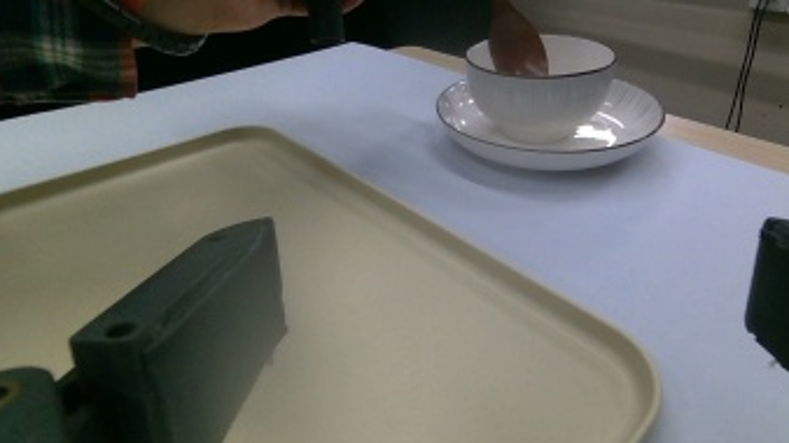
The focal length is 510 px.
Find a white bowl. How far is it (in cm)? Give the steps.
Position in the image: (535, 106)
Opposite edges: (470, 88), (608, 88)
Size in pixels = 608 − 470 = 138 px
Actual size ≈ 9.9 cm
Distance from the camera = focal length × actual size ÷ size in pixels = 510 × 9.9 ÷ 138 = 36.6 cm
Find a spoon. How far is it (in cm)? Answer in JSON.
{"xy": [519, 54], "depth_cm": 39.7}
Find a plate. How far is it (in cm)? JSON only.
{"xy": [636, 122], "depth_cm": 40.6}
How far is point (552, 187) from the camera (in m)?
0.359
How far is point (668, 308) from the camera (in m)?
0.256
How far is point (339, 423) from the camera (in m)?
0.201
